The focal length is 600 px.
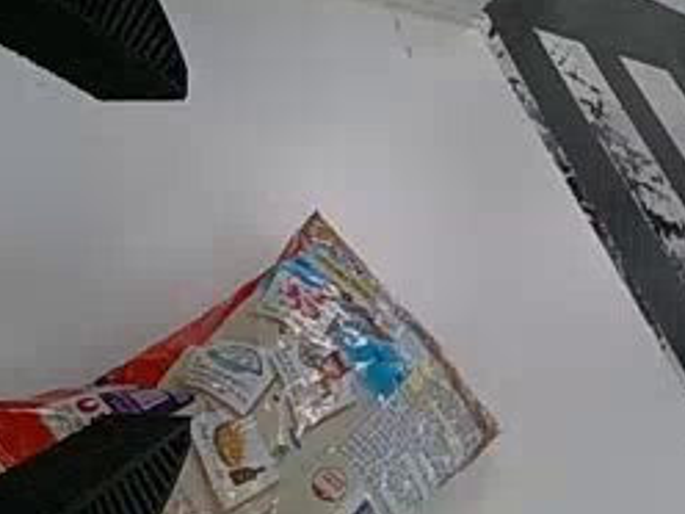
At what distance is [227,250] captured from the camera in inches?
14.67

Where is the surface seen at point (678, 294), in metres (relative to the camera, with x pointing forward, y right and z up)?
(2.116, 1.256, -0.140)

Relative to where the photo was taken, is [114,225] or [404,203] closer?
[114,225]

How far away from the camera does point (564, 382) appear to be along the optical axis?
0.45 m

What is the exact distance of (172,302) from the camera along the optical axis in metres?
0.34

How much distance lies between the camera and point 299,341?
293 mm

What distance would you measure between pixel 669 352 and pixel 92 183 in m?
2.00

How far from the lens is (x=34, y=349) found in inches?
11.58

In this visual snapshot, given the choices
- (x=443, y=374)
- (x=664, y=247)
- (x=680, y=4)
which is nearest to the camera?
(x=443, y=374)

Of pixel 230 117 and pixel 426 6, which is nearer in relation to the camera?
pixel 230 117

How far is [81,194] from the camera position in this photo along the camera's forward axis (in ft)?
1.14

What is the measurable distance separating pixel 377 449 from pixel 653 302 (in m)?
2.03

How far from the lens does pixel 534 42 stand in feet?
8.62

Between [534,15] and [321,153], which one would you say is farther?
[534,15]

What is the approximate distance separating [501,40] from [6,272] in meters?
2.49

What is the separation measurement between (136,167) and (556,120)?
7.387 feet

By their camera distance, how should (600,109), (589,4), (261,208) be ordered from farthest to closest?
(589,4), (600,109), (261,208)

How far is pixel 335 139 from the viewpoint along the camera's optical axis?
0.47m

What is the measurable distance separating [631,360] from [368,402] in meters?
0.32

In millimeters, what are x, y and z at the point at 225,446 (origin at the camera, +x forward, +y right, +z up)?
(252, -47, -78)

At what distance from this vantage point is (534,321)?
0.47 metres

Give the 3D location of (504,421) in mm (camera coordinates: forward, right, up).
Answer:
(402, 111, -113)

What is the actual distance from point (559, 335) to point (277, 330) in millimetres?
279
